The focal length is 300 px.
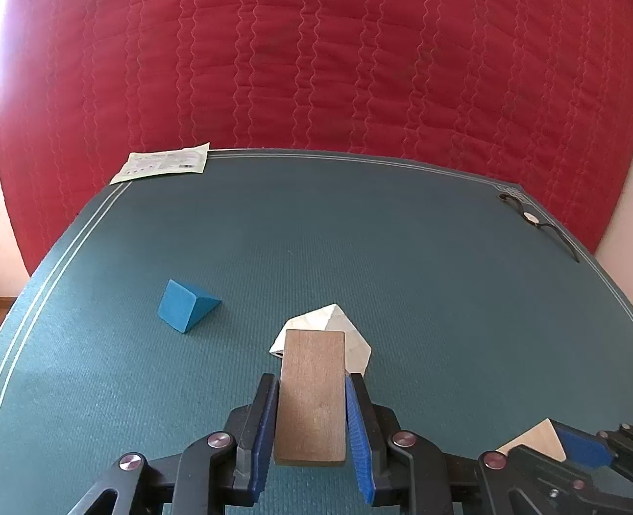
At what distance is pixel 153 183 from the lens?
0.362 m

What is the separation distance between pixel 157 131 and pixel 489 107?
0.615 meters

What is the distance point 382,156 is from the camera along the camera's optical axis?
514 millimetres

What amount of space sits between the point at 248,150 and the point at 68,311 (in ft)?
1.223

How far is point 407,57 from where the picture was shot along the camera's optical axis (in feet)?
1.396

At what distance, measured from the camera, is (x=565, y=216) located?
23.85 inches

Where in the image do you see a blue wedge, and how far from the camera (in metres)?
(186, 307), 0.179 metres

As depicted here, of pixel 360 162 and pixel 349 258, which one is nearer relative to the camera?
pixel 349 258

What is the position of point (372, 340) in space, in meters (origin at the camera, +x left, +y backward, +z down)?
(-0.037, -0.190, 0.053)

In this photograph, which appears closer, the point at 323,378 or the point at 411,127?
the point at 323,378

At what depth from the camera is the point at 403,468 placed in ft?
0.210

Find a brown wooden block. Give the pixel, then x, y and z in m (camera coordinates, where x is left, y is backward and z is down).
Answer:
(311,396), at (0.002, -0.109, 0.054)

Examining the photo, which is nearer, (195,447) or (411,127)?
(195,447)

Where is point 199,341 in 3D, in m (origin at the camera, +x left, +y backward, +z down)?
(0.074, -0.174, 0.051)

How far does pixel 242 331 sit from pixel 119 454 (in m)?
0.109

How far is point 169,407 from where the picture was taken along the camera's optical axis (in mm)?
135

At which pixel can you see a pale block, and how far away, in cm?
[357, 348], 17.1 cm

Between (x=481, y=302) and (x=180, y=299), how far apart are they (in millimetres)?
238

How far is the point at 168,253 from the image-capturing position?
0.243 m

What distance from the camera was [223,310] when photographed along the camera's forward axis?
0.198 metres
